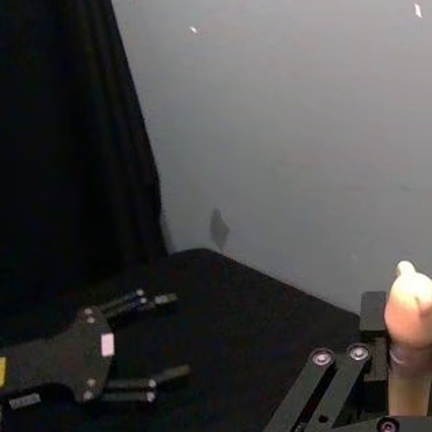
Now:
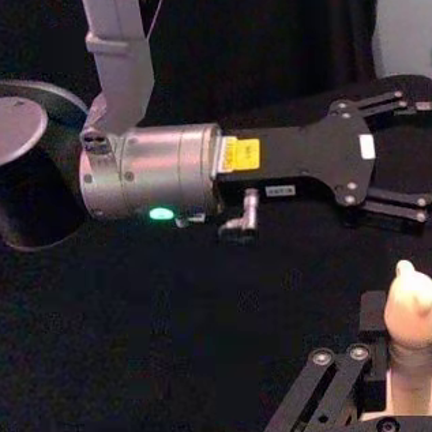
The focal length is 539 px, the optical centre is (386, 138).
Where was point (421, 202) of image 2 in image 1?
[152, 384]
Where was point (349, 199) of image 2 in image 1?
[87, 395]
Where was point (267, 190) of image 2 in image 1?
[12, 402]
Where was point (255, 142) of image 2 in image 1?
[1, 360]
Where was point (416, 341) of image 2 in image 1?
moved
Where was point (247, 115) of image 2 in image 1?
[22, 316]
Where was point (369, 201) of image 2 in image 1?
[106, 392]
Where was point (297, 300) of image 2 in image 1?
out of view
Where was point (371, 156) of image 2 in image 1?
[110, 352]
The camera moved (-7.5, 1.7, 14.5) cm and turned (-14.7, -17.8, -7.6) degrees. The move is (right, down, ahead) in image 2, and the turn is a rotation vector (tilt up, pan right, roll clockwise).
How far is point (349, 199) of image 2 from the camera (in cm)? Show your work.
Match in image 1: (87, 395)
Lens distortion: too large to triangulate
Depth ≈ 30.8 cm
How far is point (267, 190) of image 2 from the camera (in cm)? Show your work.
Match in image 1: (12, 402)
Lens distortion: too large to triangulate
Depth ≈ 32.4 cm
